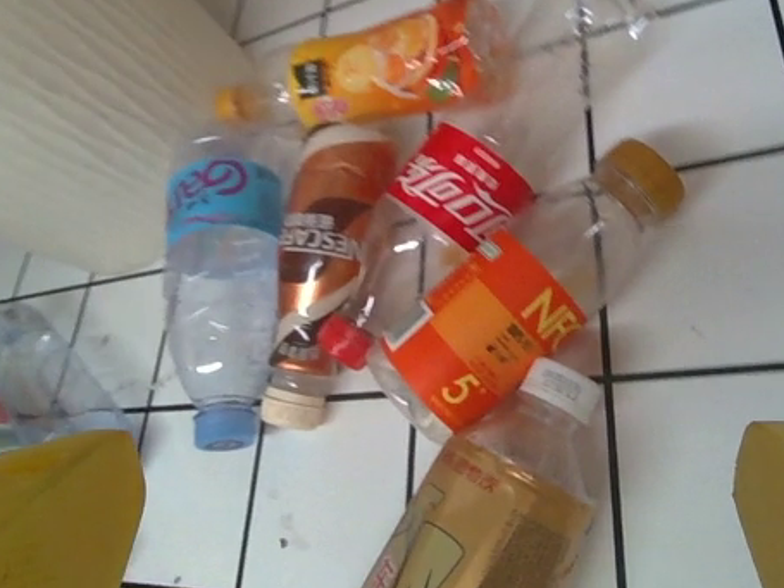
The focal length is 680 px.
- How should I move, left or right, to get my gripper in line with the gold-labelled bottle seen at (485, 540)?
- Right.
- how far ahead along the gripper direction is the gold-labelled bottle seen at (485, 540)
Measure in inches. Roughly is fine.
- Approximately 4 inches.
